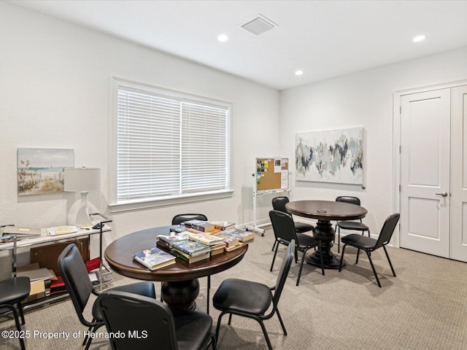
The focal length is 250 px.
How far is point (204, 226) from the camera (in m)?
2.123
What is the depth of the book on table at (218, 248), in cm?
176.0
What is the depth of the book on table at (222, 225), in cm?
218.0
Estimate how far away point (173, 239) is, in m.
1.861
